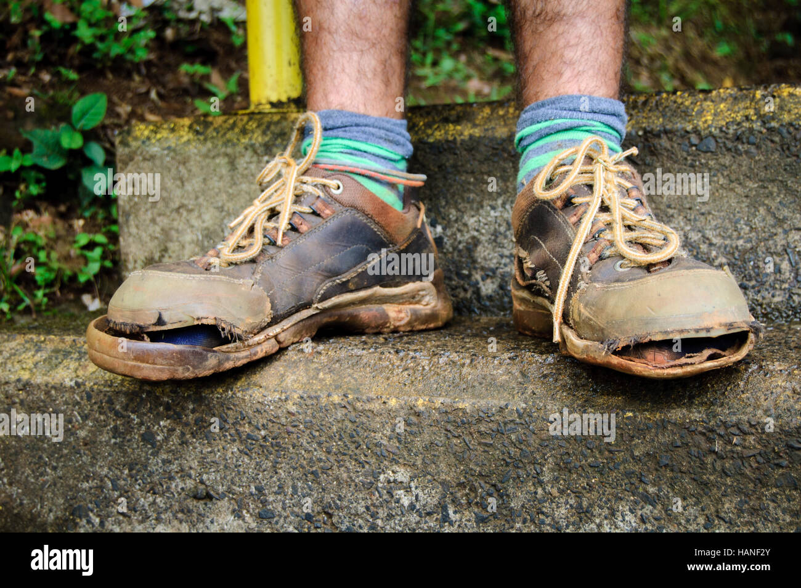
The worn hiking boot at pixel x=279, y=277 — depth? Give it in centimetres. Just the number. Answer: 59.4
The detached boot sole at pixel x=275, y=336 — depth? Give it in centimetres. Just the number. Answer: 59.4
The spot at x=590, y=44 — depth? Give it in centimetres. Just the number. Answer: 60.3
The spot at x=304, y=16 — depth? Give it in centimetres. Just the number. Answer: 66.2
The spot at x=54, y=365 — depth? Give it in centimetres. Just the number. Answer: 65.0
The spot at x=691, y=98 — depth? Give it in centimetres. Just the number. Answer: 69.6
